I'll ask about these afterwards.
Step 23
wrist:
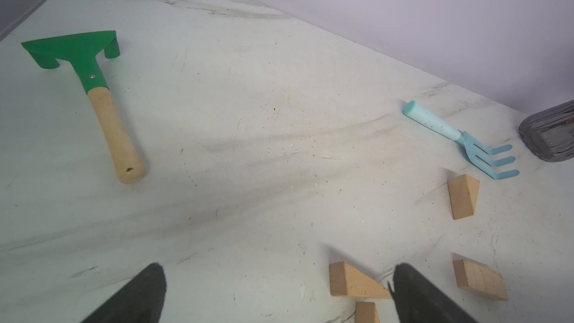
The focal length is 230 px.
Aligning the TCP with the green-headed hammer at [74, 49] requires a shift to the left.
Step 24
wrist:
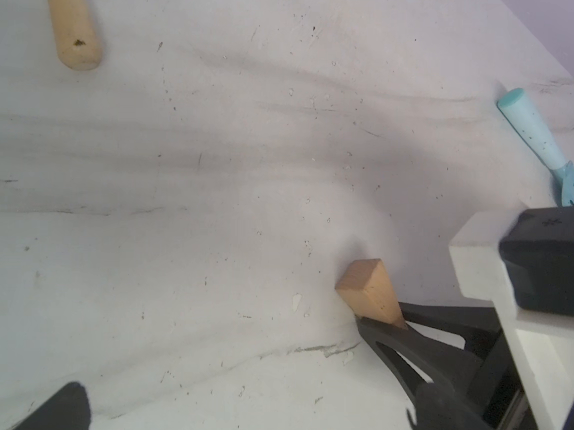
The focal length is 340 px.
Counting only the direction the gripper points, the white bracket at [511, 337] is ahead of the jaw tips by 4 cm.
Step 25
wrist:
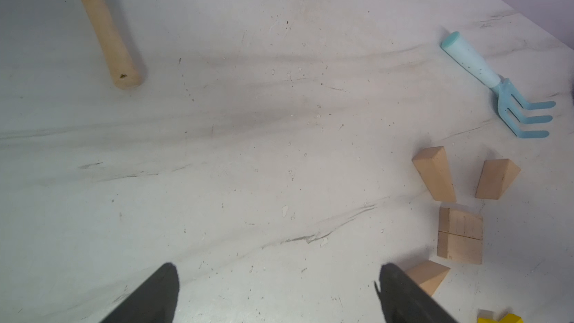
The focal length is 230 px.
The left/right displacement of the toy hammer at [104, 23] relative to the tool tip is 15 cm to the left.
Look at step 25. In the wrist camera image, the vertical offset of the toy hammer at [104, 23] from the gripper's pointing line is 9 cm up.
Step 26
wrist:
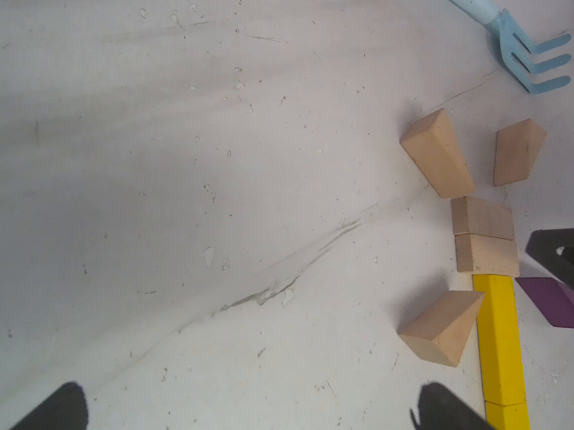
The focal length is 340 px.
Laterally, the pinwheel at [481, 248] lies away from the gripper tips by 19 cm to the right.
